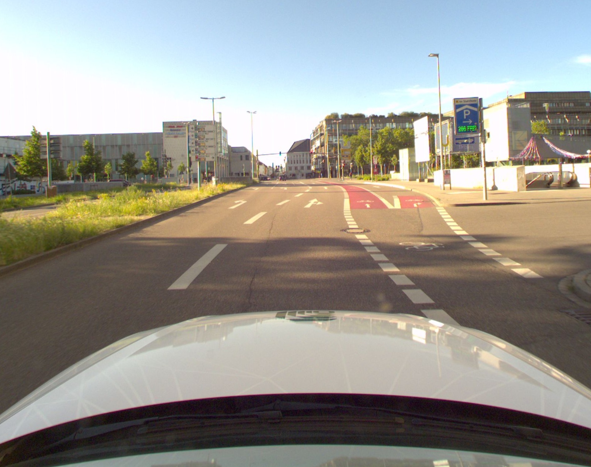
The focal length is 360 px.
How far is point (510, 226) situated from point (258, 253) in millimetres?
6489

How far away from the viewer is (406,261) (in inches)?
250

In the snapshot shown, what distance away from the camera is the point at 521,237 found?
7.79 metres

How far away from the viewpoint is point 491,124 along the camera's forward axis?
232 ft

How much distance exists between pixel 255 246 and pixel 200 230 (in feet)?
9.43

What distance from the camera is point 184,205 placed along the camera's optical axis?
624 inches

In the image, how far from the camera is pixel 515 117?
213ft

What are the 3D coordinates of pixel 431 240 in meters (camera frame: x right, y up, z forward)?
(3.00, -0.12, 8.06)

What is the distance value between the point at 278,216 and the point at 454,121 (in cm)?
852

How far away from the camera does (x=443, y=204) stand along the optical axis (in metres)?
14.1

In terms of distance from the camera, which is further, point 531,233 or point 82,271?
point 531,233

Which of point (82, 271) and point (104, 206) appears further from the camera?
point (104, 206)

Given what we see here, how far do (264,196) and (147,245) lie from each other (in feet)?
47.2

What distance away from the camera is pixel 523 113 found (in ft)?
213

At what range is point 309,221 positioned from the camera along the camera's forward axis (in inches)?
441

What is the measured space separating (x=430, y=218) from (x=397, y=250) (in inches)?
184

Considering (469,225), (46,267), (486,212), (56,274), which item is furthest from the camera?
(486,212)

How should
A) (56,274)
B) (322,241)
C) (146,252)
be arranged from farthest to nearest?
(322,241) → (146,252) → (56,274)

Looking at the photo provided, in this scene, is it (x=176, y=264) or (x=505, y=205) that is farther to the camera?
(x=505, y=205)

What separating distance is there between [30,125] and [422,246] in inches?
1442

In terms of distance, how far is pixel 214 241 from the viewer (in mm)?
8204

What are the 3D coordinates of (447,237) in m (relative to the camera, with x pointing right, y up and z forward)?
(3.41, -0.06, 8.21)

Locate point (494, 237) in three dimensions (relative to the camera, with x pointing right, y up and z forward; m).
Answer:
(4.39, -0.06, 8.02)
